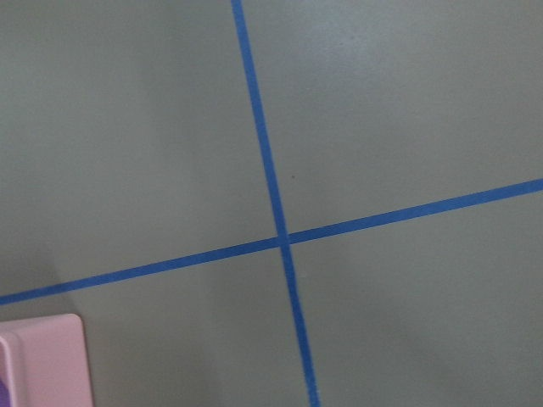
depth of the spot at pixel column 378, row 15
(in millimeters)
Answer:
357 millimeters
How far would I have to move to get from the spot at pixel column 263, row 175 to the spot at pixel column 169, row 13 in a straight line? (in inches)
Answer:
7.5 inches
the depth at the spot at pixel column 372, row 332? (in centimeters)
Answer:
35.9 centimeters
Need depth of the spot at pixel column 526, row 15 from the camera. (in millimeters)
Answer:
334 millimeters
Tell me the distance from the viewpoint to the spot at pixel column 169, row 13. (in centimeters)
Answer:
39.6 centimeters
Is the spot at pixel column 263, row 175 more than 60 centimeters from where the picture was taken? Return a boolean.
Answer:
false
